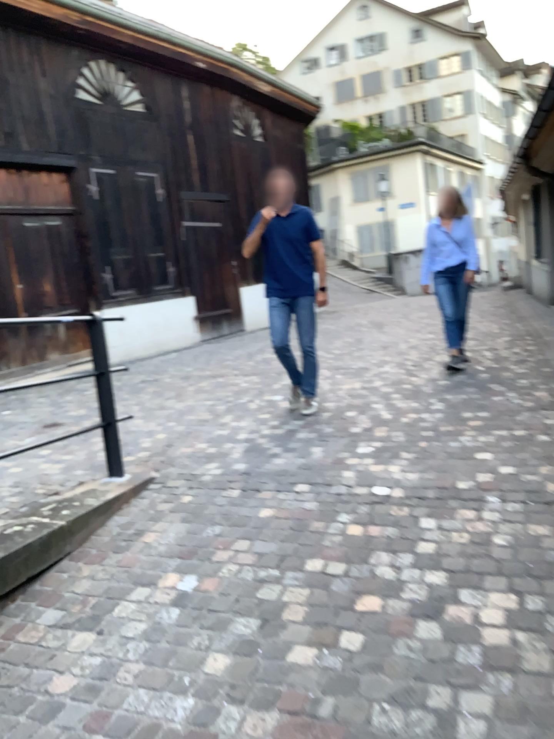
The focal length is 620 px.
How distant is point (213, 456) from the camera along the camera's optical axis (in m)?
3.99

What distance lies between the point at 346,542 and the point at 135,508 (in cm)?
123

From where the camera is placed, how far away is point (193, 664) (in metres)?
2.06

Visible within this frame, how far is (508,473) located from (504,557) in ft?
2.78

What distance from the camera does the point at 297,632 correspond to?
2.15 metres

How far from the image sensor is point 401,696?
70.6 inches

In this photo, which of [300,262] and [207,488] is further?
[300,262]

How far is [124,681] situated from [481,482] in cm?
193

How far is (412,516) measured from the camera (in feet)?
9.36

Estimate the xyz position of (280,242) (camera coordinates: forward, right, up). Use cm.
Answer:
(465, 3, 89)

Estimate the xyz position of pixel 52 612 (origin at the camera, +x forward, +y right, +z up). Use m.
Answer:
(2.48, -0.89, -1.00)

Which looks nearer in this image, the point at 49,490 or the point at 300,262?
the point at 49,490

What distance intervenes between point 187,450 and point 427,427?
63.1 inches

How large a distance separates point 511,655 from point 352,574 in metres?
0.70

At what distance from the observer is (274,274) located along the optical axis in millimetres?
4711

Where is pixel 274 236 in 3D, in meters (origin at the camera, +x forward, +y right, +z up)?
(4.66, -0.01, 0.93)

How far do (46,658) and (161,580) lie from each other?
1.79 ft

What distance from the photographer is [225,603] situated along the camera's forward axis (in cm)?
238

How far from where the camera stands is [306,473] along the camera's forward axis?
3.56 m

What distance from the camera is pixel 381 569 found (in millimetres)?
2471
